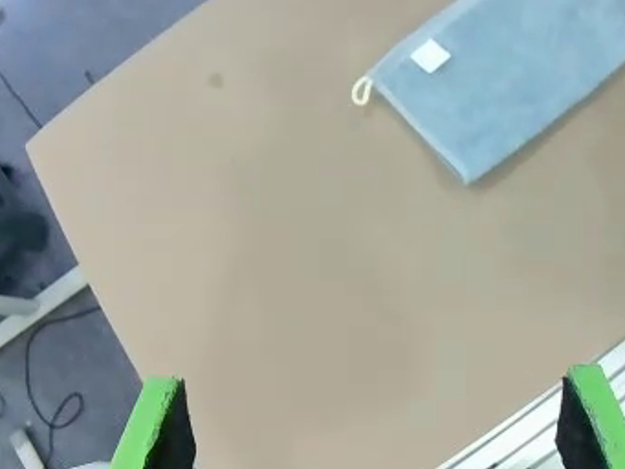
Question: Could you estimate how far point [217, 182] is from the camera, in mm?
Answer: 745 mm.

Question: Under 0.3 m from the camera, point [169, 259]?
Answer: No.

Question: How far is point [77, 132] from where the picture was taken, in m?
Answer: 0.800 m.

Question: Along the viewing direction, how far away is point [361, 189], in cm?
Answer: 70.7 cm.

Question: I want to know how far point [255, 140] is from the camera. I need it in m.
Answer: 0.743 m.

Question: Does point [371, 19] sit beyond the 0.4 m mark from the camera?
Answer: Yes.

